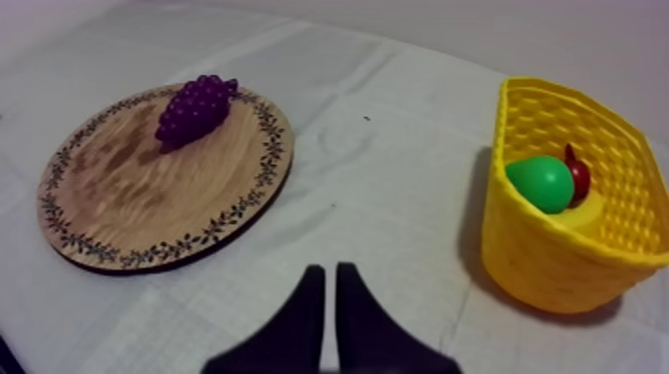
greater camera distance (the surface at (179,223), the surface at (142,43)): the surface at (142,43)
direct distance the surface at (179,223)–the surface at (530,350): 32.3 centimetres
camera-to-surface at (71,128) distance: 44.0 centimetres
